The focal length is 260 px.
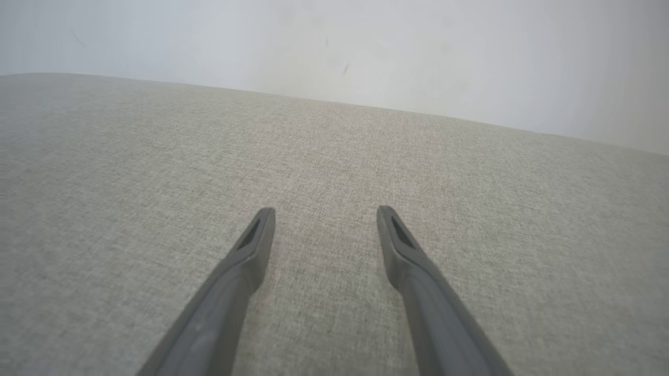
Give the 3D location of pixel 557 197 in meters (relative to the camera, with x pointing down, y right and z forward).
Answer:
(-0.006, 0.131, 0.147)

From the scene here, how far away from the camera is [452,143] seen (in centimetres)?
19.0

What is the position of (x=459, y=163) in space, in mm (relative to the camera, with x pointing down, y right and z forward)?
(-29, 81, 167)

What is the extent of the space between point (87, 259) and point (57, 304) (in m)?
0.019

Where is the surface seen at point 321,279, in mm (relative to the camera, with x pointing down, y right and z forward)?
(28, -5, 100)

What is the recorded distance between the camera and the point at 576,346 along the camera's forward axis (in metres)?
0.086

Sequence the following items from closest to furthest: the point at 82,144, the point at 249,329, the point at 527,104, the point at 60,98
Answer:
the point at 249,329 → the point at 82,144 → the point at 60,98 → the point at 527,104

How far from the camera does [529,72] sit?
1.138 ft

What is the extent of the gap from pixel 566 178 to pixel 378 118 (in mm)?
140

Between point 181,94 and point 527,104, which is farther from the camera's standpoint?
point 527,104

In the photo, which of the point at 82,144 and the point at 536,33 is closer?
the point at 82,144

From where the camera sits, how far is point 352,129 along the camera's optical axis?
0.649ft

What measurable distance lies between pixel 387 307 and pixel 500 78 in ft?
1.346

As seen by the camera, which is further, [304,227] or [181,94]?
[181,94]

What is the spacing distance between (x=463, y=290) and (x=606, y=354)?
5.1cm

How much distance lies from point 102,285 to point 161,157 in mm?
88

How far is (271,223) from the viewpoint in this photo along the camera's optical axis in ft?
0.342

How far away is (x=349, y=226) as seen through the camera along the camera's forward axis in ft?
0.396

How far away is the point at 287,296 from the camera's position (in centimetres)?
9.5

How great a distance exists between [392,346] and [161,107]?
247 mm

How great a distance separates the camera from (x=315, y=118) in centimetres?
21.2

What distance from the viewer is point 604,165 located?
0.608ft

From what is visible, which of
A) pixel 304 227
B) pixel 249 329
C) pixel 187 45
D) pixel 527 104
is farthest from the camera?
pixel 187 45
